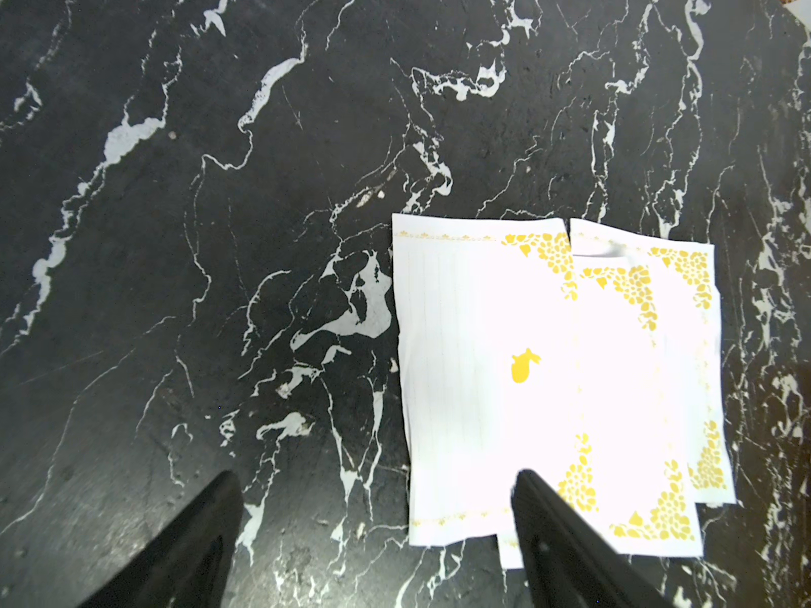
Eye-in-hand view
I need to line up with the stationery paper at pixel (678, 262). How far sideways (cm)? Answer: Right by 18.8 cm
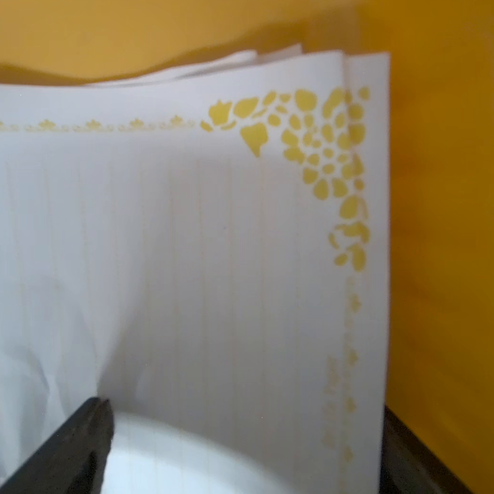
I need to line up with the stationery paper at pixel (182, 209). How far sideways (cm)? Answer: Left by 1.5 cm
